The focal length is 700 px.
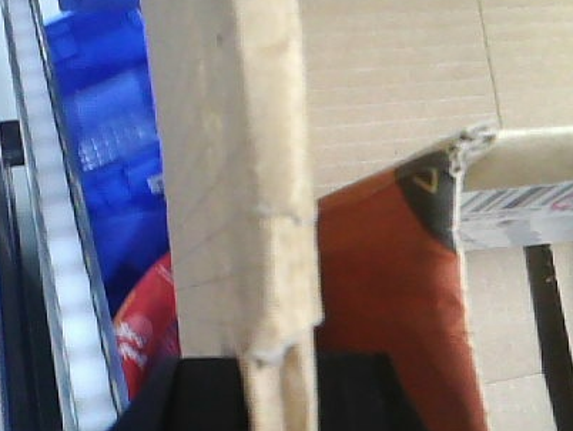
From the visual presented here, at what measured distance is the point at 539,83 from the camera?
33.0cm

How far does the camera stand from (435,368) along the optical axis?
17.9cm

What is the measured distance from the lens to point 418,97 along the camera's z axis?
0.312 m

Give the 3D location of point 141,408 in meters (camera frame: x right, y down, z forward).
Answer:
(-0.018, 0.025, 0.090)

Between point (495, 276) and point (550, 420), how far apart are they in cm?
6.5

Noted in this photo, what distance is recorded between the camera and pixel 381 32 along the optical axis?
0.315 metres

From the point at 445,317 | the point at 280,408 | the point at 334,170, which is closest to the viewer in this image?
the point at 280,408

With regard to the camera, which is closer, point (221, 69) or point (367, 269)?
point (221, 69)

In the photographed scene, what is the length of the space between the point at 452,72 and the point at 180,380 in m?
0.255

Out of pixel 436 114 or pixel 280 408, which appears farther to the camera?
pixel 436 114

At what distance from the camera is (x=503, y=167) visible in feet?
0.596

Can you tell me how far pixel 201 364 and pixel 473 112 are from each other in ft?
0.807

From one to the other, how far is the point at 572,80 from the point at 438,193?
20.3cm

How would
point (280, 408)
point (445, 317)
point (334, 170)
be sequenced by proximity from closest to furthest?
point (280, 408), point (445, 317), point (334, 170)

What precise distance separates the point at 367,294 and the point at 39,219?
407 millimetres

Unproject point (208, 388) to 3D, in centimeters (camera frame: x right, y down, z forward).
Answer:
(-1.1, 2.3, 9.6)

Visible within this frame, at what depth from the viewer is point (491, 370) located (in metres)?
0.306

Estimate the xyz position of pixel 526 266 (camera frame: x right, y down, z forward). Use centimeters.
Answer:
(10.4, 2.2, 31.2)

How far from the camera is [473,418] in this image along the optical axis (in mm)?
171

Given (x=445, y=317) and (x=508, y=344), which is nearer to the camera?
(x=445, y=317)

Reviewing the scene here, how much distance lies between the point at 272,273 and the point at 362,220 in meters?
0.107

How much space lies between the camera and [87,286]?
0.507 meters

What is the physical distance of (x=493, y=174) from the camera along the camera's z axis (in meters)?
0.186
